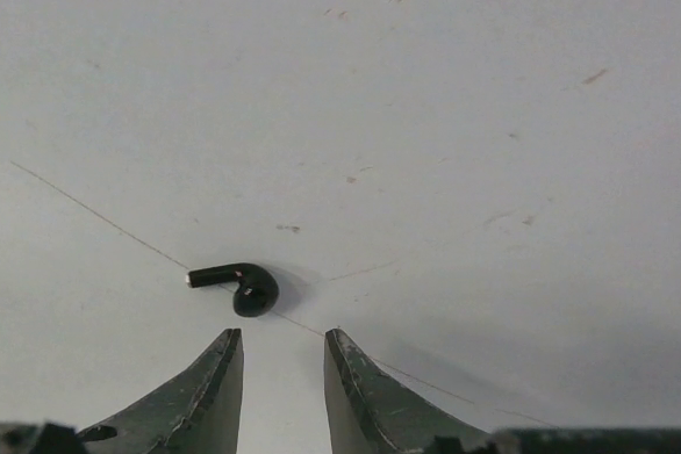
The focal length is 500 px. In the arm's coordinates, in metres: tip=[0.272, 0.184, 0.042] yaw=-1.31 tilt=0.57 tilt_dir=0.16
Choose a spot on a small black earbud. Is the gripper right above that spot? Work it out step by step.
Small black earbud: at (245, 287)
Going straight down, the gripper lands at: (277, 304)
Error right in the image ≈ -0.012 m
Error up in the image ≈ 0.007 m
Image right, in the arm's axes = (cos(yaw), sin(yaw)) = (cos(-1.31), sin(-1.31)) = (0.258, -0.966)
Image up, in the arm's axes = (-sin(yaw), cos(yaw)) = (0.966, 0.258)
Move = error right × image right + error up × image up = -0.012 × (0.258, -0.966) + 0.007 × (0.966, 0.258) = (0.004, 0.013) m
Goal = tip + move = (0.272, 0.184) + (0.004, 0.013) = (0.276, 0.197) m
Length of the move = √(0.004² + 0.013²) = 0.014 m
Lined up (within 0.02 m)? 0.014 < 0.02, so yes
